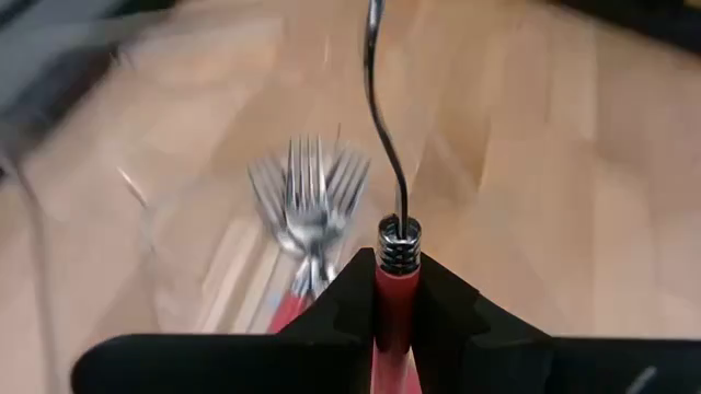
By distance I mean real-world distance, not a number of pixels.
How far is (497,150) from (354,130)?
0.387 ft

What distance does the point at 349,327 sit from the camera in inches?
2.36

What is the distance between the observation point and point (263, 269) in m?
0.21

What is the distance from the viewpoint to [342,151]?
26.1 centimetres

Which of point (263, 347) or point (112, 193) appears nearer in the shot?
point (263, 347)

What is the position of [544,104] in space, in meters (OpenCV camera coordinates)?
(0.174, -0.087, 0.320)

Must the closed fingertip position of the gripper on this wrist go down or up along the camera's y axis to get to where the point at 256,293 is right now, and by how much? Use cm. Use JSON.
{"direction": "down", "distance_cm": 3.6}

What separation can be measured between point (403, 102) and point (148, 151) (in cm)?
19.4

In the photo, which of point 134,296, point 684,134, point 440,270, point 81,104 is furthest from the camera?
point 684,134

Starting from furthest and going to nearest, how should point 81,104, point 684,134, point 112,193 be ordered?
point 684,134
point 81,104
point 112,193

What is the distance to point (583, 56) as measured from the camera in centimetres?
36.3

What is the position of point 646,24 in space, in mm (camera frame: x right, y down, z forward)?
(322, -193, 386)

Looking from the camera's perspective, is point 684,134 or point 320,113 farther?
point 684,134

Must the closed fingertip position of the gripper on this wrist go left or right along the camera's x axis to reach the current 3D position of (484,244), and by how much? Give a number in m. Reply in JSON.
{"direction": "right", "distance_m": 0.081}

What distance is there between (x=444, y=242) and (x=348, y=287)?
17.7cm

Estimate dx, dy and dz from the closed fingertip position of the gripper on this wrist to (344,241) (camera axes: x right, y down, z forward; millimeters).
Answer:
(-16, 7, 115)

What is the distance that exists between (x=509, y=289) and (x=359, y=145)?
0.14 metres

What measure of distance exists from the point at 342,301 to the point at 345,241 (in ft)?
0.51

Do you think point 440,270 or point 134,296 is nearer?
point 440,270

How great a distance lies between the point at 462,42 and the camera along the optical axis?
1.123ft

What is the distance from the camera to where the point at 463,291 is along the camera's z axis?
0.07 metres

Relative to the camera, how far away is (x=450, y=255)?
0.781ft

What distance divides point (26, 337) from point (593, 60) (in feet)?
1.64

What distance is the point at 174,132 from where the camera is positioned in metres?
0.25

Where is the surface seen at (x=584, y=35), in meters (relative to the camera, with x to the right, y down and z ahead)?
(0.250, -0.178, 0.380)

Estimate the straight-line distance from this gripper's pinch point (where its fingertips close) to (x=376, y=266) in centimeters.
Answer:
2.3

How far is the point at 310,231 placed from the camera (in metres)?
0.22
